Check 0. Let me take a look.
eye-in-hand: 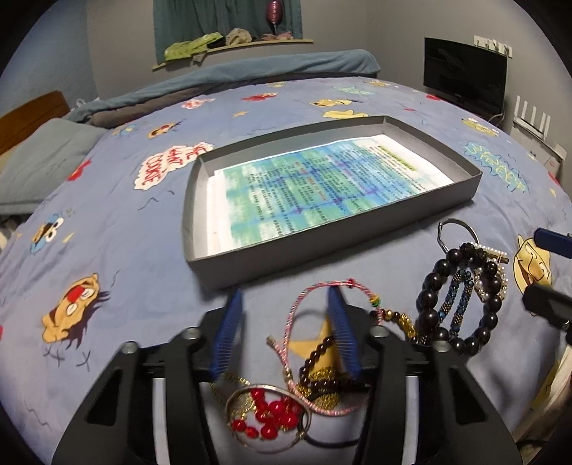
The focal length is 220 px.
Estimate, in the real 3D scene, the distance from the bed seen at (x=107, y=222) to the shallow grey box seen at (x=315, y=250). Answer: About 11.3 inches
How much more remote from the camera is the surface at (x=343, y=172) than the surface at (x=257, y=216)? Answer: About 1.5 inches
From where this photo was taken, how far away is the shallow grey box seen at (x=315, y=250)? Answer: About 5.9 inches
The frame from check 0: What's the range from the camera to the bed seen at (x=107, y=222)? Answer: About 9.3 inches
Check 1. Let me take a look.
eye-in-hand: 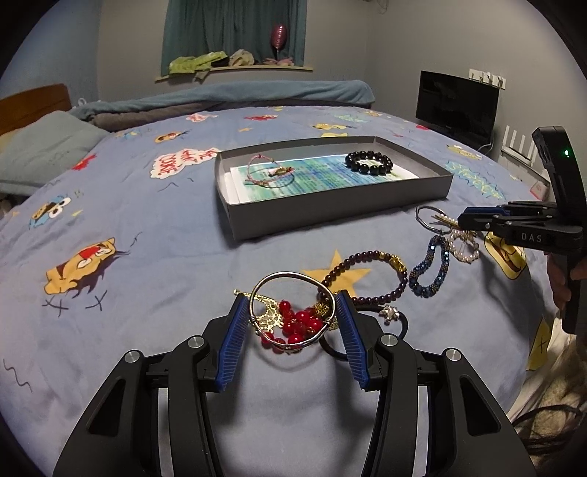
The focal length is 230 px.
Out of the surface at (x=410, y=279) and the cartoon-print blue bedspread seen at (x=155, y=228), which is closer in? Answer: The surface at (x=410, y=279)
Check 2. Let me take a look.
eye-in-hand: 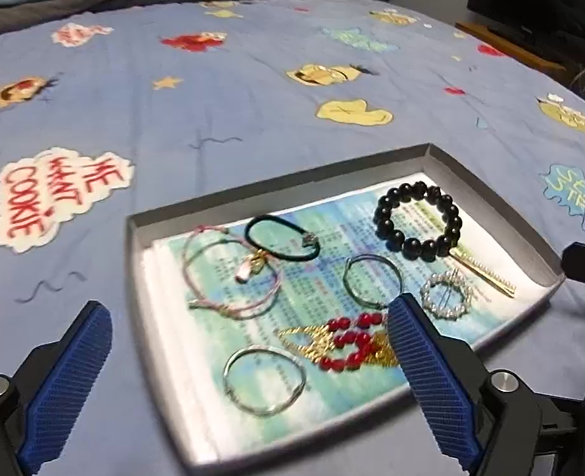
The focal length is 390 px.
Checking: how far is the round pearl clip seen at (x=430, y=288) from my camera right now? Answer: About 11.2 inches
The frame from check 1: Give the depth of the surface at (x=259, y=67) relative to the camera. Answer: About 69.4 inches
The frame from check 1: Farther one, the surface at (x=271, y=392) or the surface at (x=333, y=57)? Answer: The surface at (x=333, y=57)
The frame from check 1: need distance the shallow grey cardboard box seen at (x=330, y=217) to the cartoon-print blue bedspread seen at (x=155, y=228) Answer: About 7.3 inches
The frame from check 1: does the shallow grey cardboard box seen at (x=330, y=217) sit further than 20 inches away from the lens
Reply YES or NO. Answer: NO
